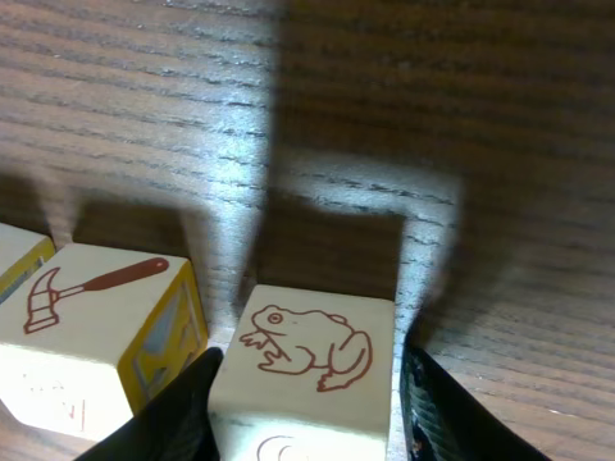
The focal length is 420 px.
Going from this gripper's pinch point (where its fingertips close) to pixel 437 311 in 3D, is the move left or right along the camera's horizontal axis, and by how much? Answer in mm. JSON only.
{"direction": "right", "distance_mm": 27}

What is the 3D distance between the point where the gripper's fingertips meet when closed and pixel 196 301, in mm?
31

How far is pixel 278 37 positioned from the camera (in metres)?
0.061

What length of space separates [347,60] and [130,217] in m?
0.056

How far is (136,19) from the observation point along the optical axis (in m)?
0.064

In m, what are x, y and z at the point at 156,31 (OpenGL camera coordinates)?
(-0.023, 0.031, -0.064)

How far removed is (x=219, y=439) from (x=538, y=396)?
7.2 cm

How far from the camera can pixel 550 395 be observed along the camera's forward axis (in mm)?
94

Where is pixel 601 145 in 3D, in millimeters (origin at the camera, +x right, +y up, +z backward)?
(44, 13, -61)

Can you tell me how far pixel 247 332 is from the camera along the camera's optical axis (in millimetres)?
80

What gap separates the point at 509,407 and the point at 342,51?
3.55 inches

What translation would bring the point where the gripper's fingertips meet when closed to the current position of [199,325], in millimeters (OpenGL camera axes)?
(-25, 12, -4)

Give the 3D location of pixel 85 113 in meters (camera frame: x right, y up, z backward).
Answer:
(-0.041, 0.021, -0.075)

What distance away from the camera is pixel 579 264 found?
0.073m

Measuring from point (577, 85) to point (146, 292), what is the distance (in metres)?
0.080

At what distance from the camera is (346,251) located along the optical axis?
8.2 cm

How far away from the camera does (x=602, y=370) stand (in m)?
0.087

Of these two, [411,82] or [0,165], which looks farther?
[0,165]

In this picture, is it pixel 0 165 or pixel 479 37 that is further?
pixel 0 165

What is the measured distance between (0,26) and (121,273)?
4.8cm

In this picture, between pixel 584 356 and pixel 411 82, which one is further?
pixel 584 356

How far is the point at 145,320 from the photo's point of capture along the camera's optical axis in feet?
0.252

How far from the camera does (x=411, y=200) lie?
0.072m
